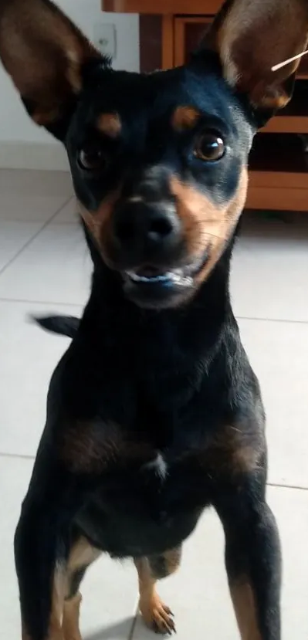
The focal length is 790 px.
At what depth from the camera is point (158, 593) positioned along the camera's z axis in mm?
1277

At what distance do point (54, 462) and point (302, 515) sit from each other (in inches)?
26.2

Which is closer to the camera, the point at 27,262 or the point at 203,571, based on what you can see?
the point at 203,571

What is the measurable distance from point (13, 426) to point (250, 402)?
2.63 ft

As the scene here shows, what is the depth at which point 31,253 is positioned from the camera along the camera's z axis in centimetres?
243

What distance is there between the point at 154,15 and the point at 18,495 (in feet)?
6.29

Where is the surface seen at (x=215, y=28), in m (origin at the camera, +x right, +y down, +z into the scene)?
(0.07, -0.34, 0.93)

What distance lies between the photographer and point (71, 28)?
3.05 ft

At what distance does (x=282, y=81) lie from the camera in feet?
3.21

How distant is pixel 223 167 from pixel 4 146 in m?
2.52

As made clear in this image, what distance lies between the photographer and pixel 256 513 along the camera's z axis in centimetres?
92

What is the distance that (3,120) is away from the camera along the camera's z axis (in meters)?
3.19

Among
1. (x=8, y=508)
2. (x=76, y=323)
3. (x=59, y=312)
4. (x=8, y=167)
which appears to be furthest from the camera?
(x=8, y=167)

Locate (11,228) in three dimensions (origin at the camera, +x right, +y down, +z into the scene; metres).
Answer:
(-0.47, -0.31, 2.62)

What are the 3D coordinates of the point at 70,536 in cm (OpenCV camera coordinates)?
(-10, 27, 99)

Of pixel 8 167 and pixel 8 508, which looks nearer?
pixel 8 508

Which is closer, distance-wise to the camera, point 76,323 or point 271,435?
point 76,323

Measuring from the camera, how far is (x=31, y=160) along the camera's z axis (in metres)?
3.24

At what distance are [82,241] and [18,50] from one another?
4.97 feet

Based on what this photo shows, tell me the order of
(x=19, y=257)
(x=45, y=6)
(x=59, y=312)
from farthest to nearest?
(x=19, y=257) > (x=59, y=312) > (x=45, y=6)

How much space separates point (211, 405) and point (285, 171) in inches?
68.1

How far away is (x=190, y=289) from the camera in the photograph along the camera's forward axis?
0.88 metres

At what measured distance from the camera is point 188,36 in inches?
95.8
